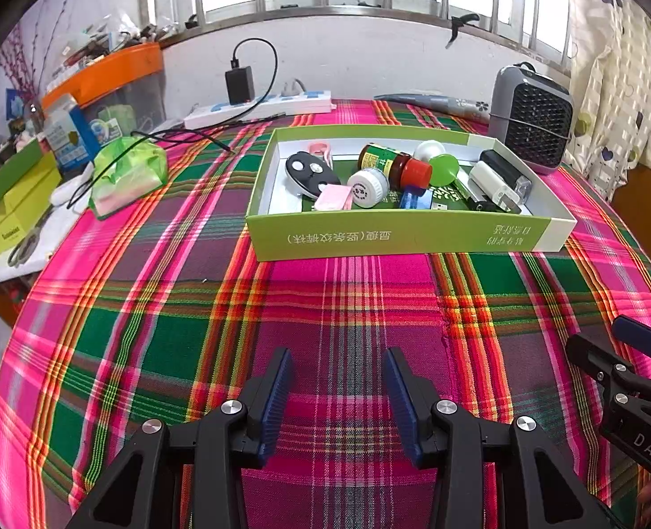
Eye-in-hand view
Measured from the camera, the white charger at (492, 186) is 7.4 in away.
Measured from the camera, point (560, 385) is 3.9 in away.
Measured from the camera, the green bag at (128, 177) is 8.5 in away.
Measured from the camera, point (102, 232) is 8.4 in away.
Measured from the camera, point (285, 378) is 4.0 in away.
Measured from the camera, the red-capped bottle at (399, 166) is 7.7 in away.
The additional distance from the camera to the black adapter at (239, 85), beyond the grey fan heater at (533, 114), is 6.1 in.
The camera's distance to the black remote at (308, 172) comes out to 7.7 in.
